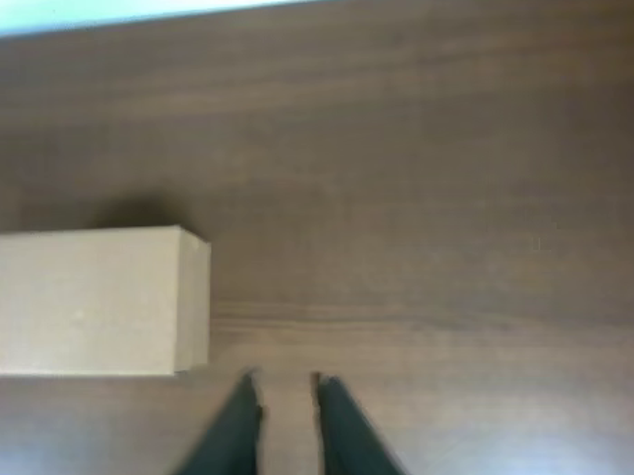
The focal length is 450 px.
If I'm looking through this camera, how far away is point column 292, row 84 (centimeters)?
Answer: 55 centimeters
What depth does the camera see point column 18, row 367 at (centimeters)?
Answer: 40 centimeters
I want to know how far point column 49, row 36 is from the camera. [centimeters]
Answer: 60 centimeters
How far is point column 267, row 275 from me, looking through this camera (centimeters)?
Answer: 51 centimeters
Give the depth of point column 265, row 354 relative to the camera. [centimeters]
Answer: 49 centimeters
Which is closer to the camera if you compare point column 386, row 322 and point column 25, row 22?
Answer: point column 386, row 322
